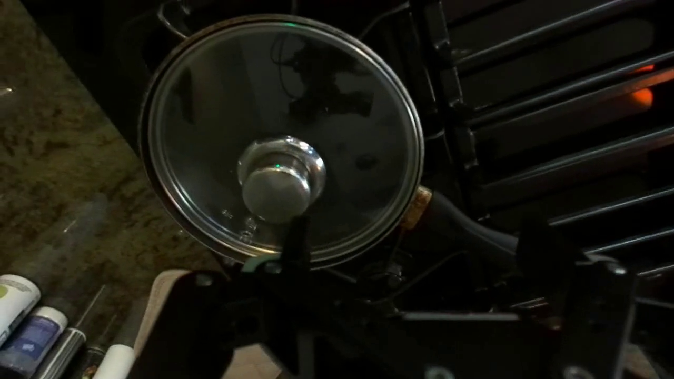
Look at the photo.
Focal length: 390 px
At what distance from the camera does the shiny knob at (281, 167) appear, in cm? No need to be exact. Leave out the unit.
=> 24
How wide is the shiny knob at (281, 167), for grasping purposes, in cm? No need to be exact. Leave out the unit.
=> 6
